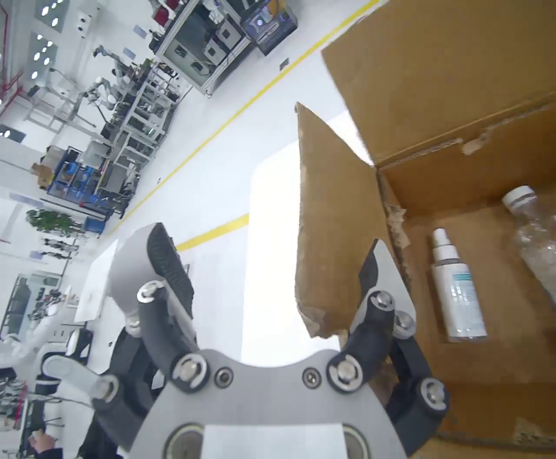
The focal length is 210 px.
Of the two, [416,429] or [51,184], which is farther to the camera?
[51,184]

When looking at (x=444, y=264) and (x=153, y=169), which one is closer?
(x=444, y=264)

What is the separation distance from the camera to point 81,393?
127.5cm

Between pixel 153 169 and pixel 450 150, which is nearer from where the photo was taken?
pixel 450 150

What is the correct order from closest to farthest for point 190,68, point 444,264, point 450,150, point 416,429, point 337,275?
1. point 416,429
2. point 337,275
3. point 450,150
4. point 444,264
5. point 190,68

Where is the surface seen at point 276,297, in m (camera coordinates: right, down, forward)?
(0.015, 0.141, 0.444)

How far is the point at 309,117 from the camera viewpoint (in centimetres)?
16.0

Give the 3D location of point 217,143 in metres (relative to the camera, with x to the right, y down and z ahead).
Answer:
(-0.616, -1.027, 2.402)

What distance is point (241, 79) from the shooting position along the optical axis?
2.57 m

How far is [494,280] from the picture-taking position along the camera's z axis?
8.98 inches

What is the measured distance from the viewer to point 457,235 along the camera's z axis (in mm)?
267

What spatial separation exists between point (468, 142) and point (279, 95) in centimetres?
203.5

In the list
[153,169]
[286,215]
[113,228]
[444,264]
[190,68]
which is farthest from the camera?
[113,228]

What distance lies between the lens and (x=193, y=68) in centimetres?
285.0

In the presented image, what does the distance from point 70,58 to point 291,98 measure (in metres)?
6.75

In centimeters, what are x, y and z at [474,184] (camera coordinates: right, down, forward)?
(24.0, -5.5, 22.9)

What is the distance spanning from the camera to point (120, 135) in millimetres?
4119

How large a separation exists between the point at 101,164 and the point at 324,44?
4.99 m

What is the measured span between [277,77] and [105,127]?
438.4 cm

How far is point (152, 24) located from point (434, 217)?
7210 mm

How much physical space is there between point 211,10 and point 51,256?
23.697 feet

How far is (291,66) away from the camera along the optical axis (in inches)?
74.55

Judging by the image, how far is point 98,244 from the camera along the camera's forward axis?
5.30 meters
